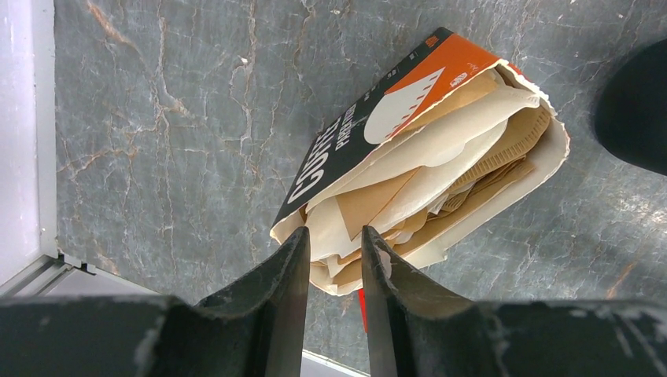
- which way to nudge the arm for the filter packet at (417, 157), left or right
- Right.
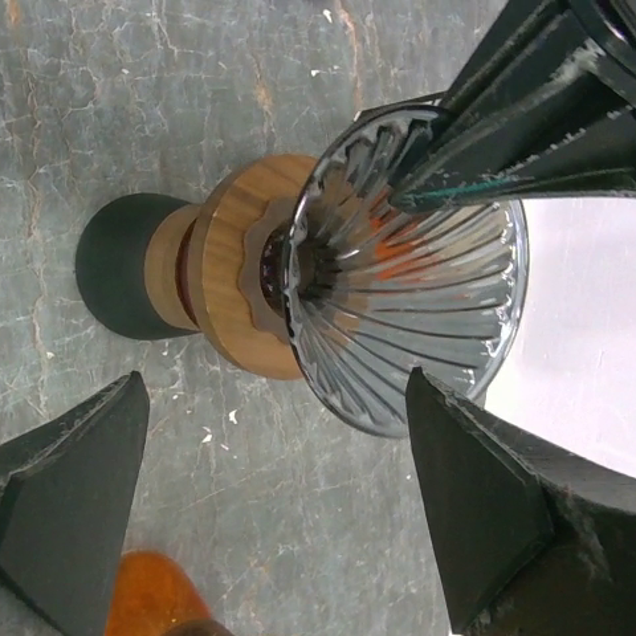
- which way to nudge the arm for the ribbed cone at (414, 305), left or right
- Right.
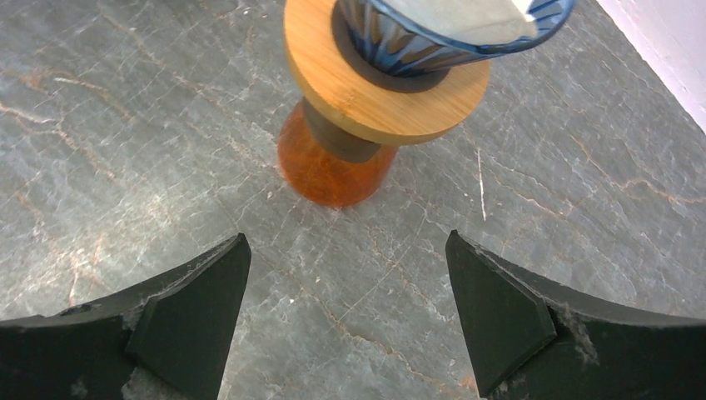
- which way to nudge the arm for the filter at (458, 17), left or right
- Right.
